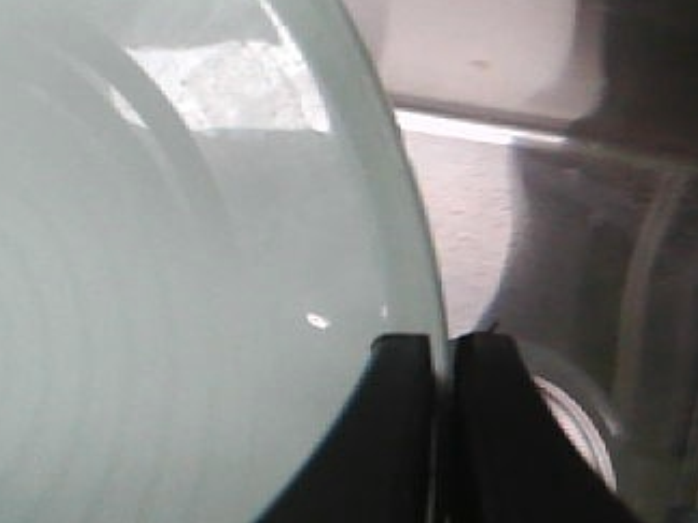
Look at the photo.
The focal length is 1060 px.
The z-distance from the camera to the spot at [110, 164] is 0.177 m.
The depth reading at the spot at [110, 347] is 0.179 m.
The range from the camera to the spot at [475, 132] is 0.506 m.
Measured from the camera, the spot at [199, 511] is 0.175 m away.
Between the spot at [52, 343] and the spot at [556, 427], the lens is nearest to the spot at [556, 427].
